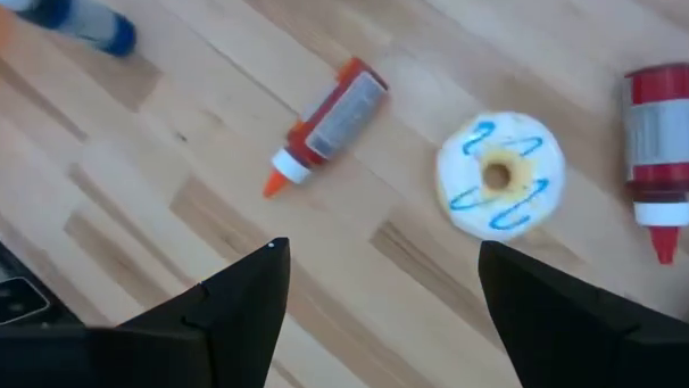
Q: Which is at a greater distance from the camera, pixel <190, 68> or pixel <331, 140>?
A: pixel <190, 68>
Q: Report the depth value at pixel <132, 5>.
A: 0.319 meters
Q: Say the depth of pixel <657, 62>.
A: 0.236 meters
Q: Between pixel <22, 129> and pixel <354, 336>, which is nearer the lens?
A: pixel <354, 336>
